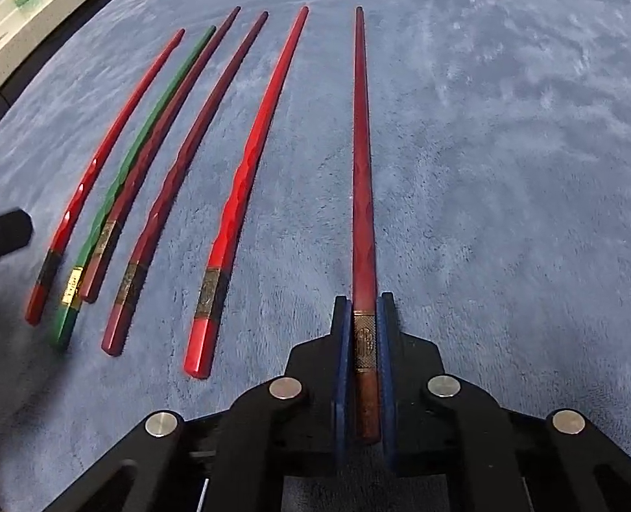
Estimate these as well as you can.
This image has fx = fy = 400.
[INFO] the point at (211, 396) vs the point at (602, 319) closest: The point at (602, 319)
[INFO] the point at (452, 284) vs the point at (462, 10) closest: The point at (452, 284)
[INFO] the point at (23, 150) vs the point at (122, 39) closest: The point at (23, 150)
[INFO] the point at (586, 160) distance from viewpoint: 12.8 centimeters
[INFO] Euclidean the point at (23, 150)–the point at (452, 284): 33.7 centimeters
